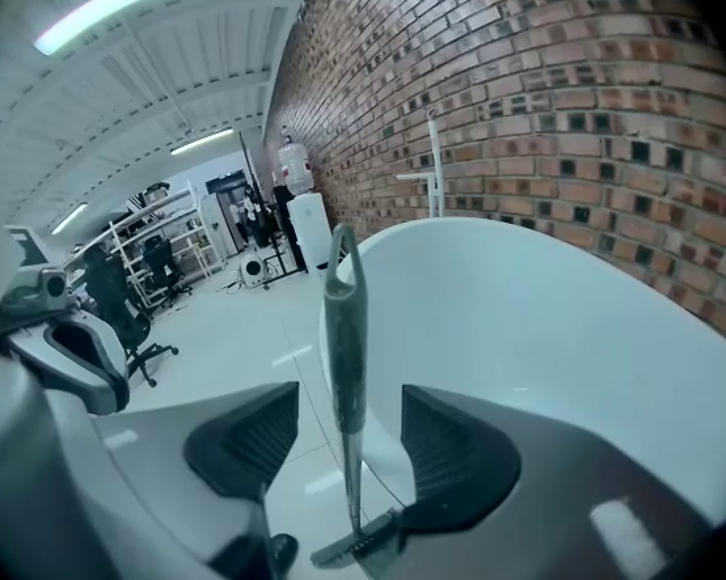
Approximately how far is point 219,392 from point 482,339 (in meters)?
1.341

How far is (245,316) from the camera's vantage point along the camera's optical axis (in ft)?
5.558

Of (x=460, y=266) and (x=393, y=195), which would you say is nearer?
(x=460, y=266)

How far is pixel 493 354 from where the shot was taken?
0.470 meters

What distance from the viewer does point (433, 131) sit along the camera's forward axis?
1.604 ft

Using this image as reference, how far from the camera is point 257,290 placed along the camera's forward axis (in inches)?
87.03

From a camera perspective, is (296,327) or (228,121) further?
(228,121)

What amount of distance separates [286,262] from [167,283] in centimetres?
219.2

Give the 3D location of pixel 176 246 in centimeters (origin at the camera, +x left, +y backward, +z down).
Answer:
(368.8, -292.8, -86.3)

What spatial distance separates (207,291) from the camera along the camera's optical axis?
2.662 metres

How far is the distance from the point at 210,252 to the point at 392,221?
4.245 metres

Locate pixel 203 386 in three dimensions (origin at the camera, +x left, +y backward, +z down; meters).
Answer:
(1.016, -0.972, 0.632)

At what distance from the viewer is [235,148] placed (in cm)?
334.5

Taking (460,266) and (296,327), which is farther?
(296,327)

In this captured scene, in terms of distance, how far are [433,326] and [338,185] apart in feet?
4.767

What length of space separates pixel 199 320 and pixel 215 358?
0.992m

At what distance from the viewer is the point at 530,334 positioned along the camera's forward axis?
1.469 feet

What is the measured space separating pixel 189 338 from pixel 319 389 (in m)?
1.617

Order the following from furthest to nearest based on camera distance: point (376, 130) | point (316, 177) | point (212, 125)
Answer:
point (212, 125) > point (316, 177) > point (376, 130)

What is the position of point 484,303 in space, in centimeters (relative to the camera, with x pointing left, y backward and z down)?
(-33.8, -50.7, 3.7)

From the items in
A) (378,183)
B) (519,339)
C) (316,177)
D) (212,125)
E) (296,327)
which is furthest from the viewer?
(212,125)

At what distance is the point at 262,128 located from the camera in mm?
3192

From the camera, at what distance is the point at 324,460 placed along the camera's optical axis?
594mm
